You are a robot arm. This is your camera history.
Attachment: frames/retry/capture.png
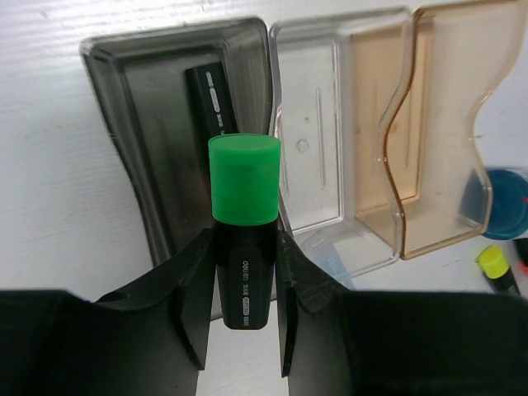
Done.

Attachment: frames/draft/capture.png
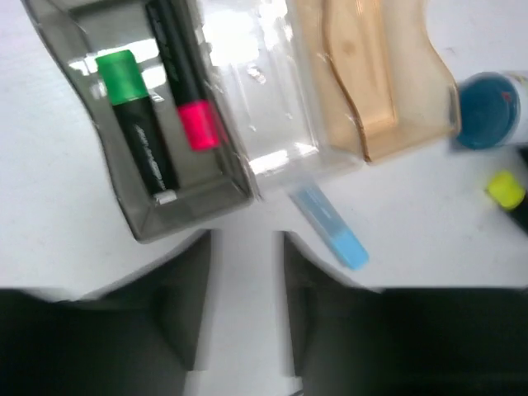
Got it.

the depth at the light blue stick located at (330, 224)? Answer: 291 mm
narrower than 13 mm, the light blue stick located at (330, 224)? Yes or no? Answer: no
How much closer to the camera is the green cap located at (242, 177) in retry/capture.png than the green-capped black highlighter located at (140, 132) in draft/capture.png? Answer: 114 mm
